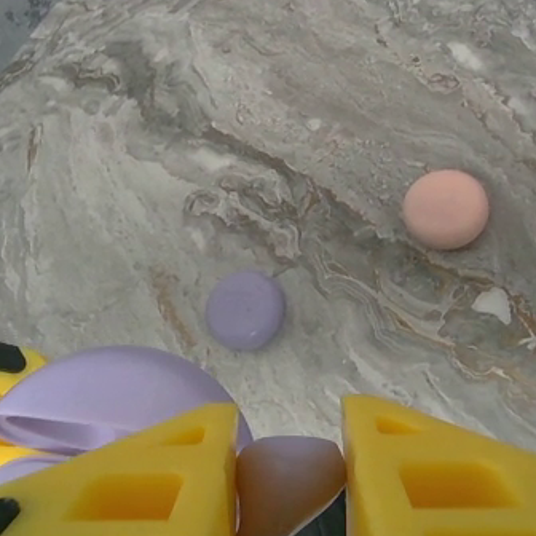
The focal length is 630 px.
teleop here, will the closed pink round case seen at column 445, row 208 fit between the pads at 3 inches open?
yep
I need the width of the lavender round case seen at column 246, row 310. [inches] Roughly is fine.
2 inches
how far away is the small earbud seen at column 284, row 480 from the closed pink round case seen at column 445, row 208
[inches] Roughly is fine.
11 inches
